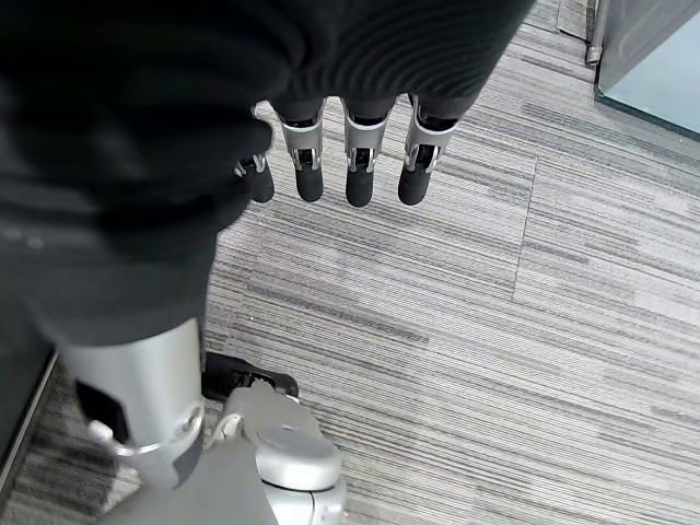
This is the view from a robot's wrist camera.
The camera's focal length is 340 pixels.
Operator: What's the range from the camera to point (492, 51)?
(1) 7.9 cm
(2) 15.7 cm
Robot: (1)
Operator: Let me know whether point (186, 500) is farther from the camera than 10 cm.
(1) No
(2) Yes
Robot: (2)
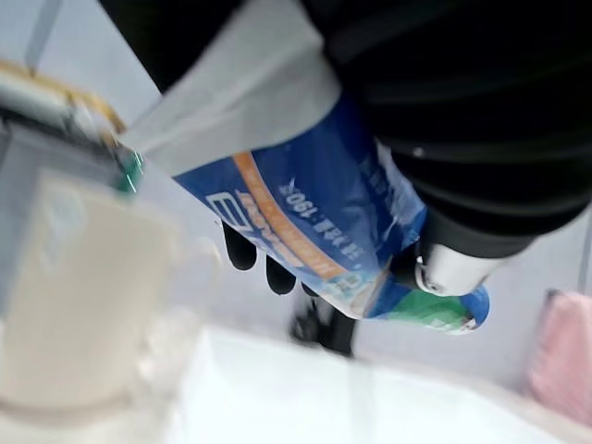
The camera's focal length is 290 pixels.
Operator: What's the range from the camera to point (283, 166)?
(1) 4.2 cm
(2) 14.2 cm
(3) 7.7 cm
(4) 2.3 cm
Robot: (3)
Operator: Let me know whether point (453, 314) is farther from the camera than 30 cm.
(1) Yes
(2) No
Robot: (2)
